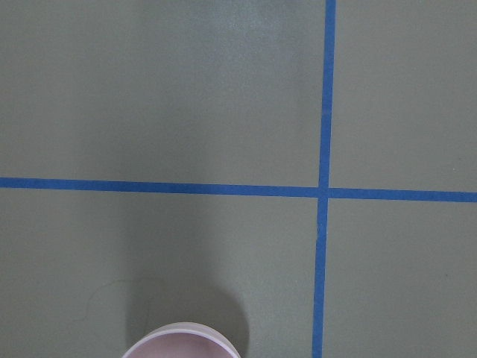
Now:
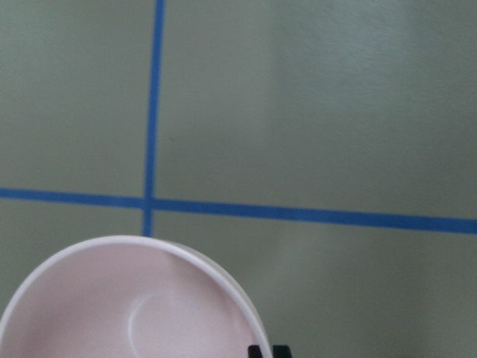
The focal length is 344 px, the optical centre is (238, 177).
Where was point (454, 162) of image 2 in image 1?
[140, 136]
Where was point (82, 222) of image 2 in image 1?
out of view
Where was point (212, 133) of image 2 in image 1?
out of view
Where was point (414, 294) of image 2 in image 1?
[113, 231]
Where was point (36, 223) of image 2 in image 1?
out of view
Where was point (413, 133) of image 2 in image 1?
[113, 113]
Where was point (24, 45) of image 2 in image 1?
out of view
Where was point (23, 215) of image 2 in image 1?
out of view
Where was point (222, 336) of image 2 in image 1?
out of view
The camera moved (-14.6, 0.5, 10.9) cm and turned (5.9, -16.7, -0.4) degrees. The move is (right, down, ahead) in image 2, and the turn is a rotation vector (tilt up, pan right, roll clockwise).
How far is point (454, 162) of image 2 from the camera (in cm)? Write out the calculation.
Match in image 1: (140, 136)
Lens distortion: small
With the camera's turn undone = (140, 136) rotated by (-5.9, 16.7, 0.4) degrees = (243, 172)
Shift in x = 243 - 454 = -211 px
Pixels from centre = 243 - 238 = 5 px
Depth = (focal length · move right - pixels from centre · move ahead) / shift = (344 · (-14.6) - 5 · 10.9) / (-211) = (-5022.4 - 54.5) / (-211) = -5076.9 / (-211) = 24.1 cm
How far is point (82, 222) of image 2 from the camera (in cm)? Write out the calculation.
Match in image 1: out of view, so can't triangulate
Estimated depth ≈ 31.8 cm
